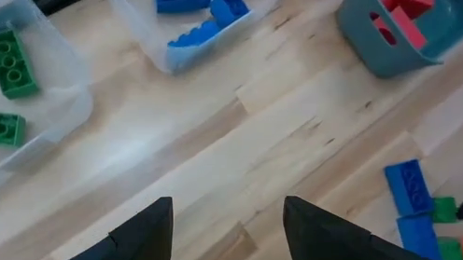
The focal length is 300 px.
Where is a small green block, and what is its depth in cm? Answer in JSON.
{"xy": [444, 212], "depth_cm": 37.3}
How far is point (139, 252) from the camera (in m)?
0.067
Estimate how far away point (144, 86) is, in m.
0.351
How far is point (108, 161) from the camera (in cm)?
33.4
